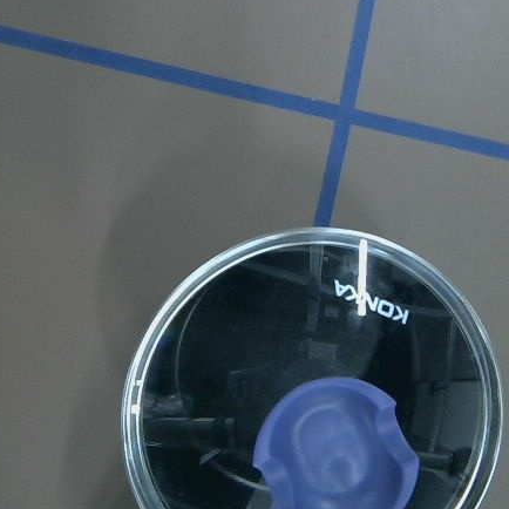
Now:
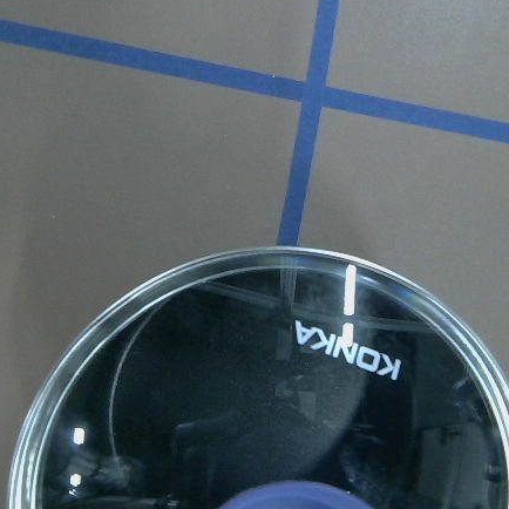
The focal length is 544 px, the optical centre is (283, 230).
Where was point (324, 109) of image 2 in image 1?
[353, 127]
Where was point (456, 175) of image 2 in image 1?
[456, 182]
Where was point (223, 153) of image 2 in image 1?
[272, 159]
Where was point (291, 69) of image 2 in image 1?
[328, 94]
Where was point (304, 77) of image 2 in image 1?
[338, 101]
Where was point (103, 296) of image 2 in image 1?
[174, 269]
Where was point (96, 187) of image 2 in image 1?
[171, 182]
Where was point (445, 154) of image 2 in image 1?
[447, 165]
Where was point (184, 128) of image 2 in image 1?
[242, 138]
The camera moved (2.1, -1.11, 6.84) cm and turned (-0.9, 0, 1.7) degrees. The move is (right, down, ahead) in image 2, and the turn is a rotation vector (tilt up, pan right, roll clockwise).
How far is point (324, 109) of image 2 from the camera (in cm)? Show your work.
Match in image 1: (353, 127)
Lens distortion: small
Without the rotation = (353, 127) rotated by (0.9, 0, -1.7) degrees = (350, 116)
Parallax in x = 350 − 324 = 26 px
Pixels from centre = 350 − 283 = 67 px
Depth = (focal length × move right − pixels from centre × move ahead) ÷ parallax = (544 × 2.1 − 67 × 6.84) ÷ 26 = (1142.4 − 458.28) ÷ 26 = 684.12 ÷ 26 = 26.3 cm
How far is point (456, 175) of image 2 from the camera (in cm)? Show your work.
Match in image 1: (456, 182)
Lens distortion: small
Without the rotation = (456, 182) rotated by (0.9, 0, -1.7) degrees = (455, 168)
Parallax in y = 168 − 175 = -7 px, too small to triangulate
Depth by eye ≈ 27.6 cm
